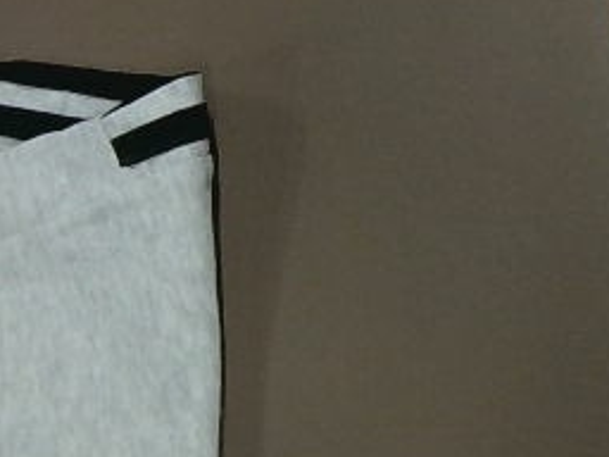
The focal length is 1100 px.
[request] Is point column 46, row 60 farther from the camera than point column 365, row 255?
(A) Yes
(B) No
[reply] (A)
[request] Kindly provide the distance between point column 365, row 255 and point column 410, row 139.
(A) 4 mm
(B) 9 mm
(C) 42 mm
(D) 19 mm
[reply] (C)
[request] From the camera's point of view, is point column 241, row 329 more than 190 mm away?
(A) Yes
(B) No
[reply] (A)
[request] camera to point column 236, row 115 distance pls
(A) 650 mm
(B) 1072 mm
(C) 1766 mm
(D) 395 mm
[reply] (D)
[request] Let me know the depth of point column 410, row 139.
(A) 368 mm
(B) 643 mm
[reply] (A)
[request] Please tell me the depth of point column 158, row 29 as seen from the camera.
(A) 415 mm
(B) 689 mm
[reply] (A)
